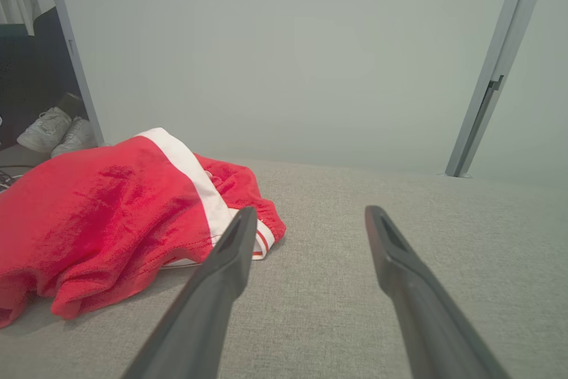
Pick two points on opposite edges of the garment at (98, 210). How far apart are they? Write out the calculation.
Actual span: about 12.7 cm
Opposite edges: (80, 151), (126, 297)
Apparent span = sqrt((126 - 80)^2 + (297 - 151)^2) = 153 px
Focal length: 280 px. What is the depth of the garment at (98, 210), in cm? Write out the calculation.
Depth = focal length * actual span / apparent span = 280 * 12.7 / 153 = 23.2 cm
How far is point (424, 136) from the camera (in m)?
0.710
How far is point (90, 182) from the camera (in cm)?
20.2
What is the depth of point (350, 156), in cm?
74.9
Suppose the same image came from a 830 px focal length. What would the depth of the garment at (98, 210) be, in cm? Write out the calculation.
Depth = focal length * actual span / apparent span = 830 * 12.7 / 153 = 68.9 cm
